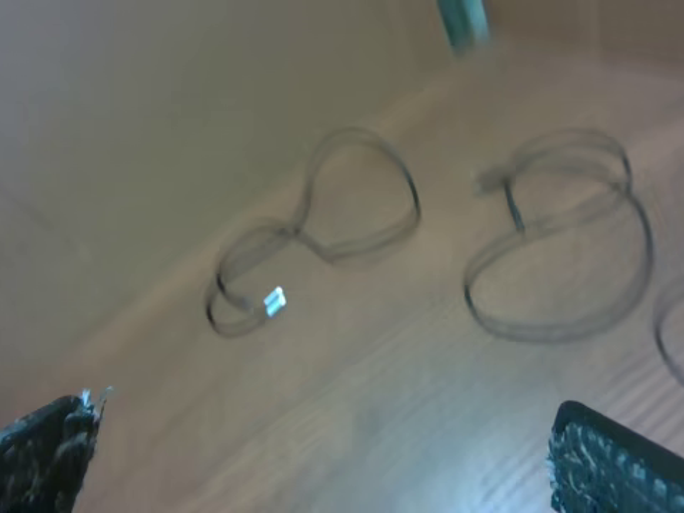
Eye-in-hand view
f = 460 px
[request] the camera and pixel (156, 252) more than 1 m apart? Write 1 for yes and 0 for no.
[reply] 0
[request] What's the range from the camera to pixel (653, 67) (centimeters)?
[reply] 56.1 cm or so.
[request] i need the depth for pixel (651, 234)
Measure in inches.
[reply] I'd estimate 17.0 in.
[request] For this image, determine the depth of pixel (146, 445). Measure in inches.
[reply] The depth is 21.2 in.
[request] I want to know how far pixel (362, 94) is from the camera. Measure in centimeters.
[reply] 74.8 cm.
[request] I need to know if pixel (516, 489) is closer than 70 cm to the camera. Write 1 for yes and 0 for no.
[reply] 1
